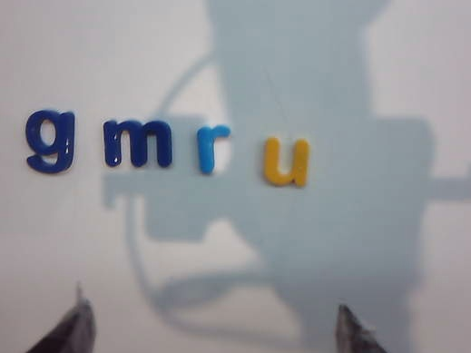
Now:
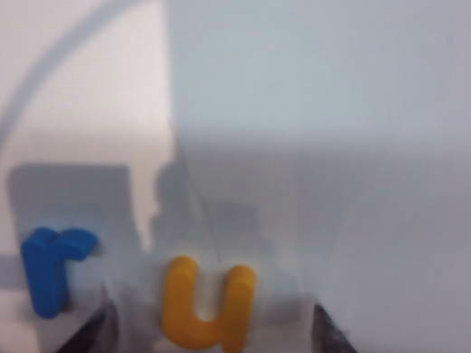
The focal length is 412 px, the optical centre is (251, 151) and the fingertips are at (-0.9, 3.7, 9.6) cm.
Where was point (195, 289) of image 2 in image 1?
[278, 154]
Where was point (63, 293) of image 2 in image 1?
[214, 160]
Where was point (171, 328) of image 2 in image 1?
[268, 172]
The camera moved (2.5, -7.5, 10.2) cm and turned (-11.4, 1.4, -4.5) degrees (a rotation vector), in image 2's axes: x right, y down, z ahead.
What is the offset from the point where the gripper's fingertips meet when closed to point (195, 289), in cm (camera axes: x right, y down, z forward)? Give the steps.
Same point in image 1: (278, 154)
Lens distortion: small
Corrected for the turn = (278, 154) rotated by (11.4, -1.4, 4.5) degrees = (271, 73)
Disparity in y = 73 - 289 = -216 px
Pixels from centre = 73 - 151 = -78 px
Depth = (focal length * move down - pixels from centre * move ahead) / disparity = (412 * (-7.5) - (-78) * 10.2) / (-216) = (-3090 - (-795.6)) / (-216) = -2294.4 / (-216) = 10.6 cm
Right of the camera = (x - centre x) * depth / focal length = (195 - 251) * 10.6 / 412 = -1.4 cm
Down from the camera = (y - centre y) * depth / focal length = (289 - 151) * 10.6 / 412 = 3.6 cm
From the fingertips = (right, down, depth) - fingertips = (-1.4, 3.6, 10.6) - (-0.9, 3.7, 9.6) = (-0.5, -0.1, 1.0) cm
Between the fingers? maybe
